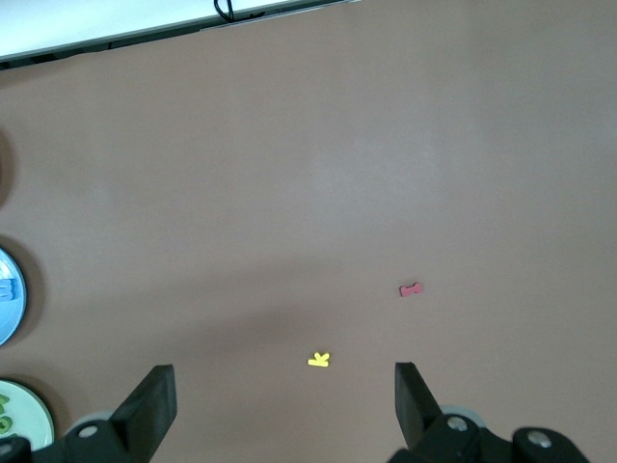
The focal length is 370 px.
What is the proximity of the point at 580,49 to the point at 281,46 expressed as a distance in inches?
18.61

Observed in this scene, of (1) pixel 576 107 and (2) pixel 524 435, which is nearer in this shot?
(2) pixel 524 435

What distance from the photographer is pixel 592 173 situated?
0.591m

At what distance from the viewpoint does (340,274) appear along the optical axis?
2.006 feet

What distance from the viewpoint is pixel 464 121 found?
59.3 cm

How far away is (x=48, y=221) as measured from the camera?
61.9 cm

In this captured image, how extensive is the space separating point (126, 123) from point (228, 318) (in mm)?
361

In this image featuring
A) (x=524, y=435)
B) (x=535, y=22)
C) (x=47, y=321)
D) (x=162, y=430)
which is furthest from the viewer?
(x=47, y=321)

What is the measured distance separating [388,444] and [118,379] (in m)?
0.472

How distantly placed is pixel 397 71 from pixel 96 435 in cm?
61.4

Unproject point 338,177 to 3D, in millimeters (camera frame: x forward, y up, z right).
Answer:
(604, 90, 45)

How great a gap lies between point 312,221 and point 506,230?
12.35 inches

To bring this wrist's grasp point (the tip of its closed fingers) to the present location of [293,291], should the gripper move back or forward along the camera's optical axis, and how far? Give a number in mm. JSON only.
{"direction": "forward", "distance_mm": 451}

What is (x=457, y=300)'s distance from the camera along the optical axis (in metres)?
0.608

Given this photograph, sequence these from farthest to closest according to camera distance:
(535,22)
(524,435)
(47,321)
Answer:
(47,321) → (535,22) → (524,435)

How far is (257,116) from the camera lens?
0.601m

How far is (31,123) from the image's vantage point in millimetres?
611

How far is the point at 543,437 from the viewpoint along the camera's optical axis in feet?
0.308

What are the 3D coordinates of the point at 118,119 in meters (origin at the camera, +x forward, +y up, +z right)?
(0.607, 0.187, -0.316)

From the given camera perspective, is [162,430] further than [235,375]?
No

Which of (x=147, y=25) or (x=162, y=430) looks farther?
(x=147, y=25)

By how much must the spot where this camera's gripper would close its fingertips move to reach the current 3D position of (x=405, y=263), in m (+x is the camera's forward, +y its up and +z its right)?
(0.444, 0.010, 0.165)

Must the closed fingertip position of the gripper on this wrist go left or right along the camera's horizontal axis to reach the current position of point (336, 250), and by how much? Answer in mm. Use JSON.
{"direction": "right", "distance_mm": 53}

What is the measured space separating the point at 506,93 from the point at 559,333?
1.310ft

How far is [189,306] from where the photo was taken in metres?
0.620

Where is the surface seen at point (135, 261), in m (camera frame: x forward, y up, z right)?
(0.618, -0.048, -0.292)

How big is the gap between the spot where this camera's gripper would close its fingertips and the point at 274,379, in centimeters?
49.8
